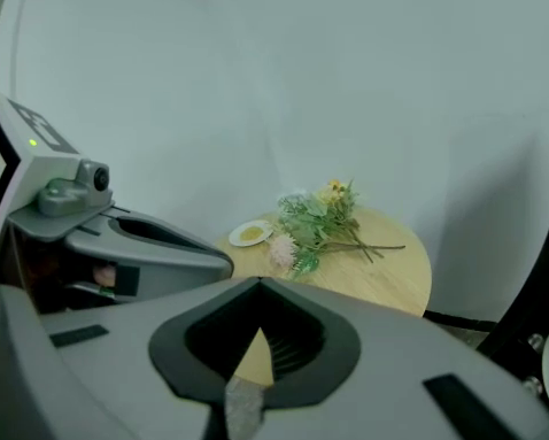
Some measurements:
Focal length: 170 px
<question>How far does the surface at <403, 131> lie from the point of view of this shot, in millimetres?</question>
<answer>432 millimeters</answer>
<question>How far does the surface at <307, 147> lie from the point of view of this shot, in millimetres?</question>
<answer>670 millimeters</answer>
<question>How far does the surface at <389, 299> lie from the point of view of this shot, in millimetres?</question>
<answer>266 millimeters</answer>
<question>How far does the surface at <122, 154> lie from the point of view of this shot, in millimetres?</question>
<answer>519 millimeters</answer>
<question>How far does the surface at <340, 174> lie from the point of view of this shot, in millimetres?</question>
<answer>645 millimeters</answer>
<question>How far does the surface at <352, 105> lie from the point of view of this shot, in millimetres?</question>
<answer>487 millimeters</answer>
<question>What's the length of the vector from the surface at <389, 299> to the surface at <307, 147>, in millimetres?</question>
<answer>599 millimeters</answer>
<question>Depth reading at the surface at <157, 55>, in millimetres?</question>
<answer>458 millimeters</answer>
